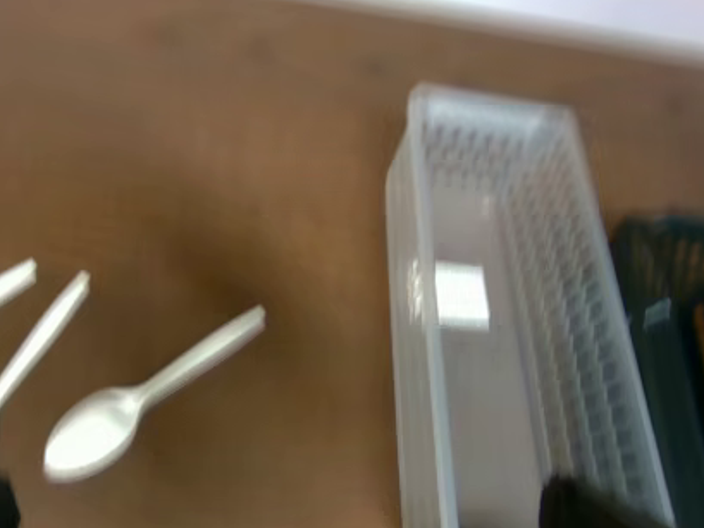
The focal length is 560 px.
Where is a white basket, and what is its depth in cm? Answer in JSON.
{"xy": [518, 391], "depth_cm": 40.8}
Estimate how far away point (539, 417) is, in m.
0.396
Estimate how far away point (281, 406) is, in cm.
37.6
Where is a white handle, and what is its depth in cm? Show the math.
Location: (243, 327)
Edge pixels: (142, 397), (264, 315)
Size in the image = √((264 − 142)² + (397 − 315)²) = 147 px
Actual size ≈ 10.1 cm
Depth = focal length × actual size / size in the image = 560 × 10.1 / 147 = 38.5 cm
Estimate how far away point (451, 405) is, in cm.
39.5
